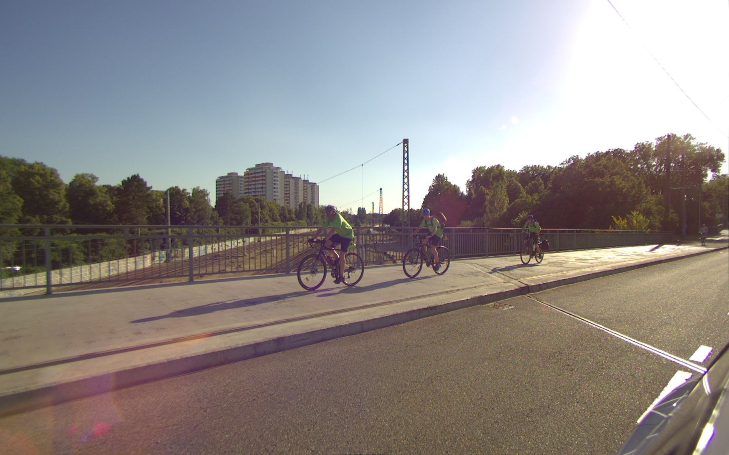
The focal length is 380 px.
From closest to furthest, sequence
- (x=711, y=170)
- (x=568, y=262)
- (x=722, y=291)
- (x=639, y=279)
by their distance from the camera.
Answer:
(x=722, y=291), (x=639, y=279), (x=568, y=262), (x=711, y=170)

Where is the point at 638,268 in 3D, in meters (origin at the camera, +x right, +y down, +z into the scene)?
(10.30, 1.60, 13.92)

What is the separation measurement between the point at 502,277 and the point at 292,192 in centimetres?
2097

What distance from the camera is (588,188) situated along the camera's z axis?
46.7 m

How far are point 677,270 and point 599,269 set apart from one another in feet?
13.8

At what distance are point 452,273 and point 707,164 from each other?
8327 cm

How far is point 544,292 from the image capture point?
28.1ft

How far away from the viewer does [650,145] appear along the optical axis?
2775 inches

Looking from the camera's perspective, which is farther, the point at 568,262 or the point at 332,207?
the point at 568,262

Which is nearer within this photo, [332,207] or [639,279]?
[332,207]

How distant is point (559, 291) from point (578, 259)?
708cm

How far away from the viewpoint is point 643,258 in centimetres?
1614

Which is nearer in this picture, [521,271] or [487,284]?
[487,284]

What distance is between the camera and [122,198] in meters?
71.5

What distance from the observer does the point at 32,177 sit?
6512 cm

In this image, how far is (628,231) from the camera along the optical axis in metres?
33.5

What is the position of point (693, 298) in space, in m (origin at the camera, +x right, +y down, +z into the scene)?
(7.15, 1.56, 8.06)

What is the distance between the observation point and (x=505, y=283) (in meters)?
8.58

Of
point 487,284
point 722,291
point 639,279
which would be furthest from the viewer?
point 639,279

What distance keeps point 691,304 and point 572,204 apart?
41296 millimetres

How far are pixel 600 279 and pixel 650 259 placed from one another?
23.6ft

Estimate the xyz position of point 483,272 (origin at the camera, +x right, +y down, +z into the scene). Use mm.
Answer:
(3410, 1300, 10378)

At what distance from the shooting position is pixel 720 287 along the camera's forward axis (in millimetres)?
9477
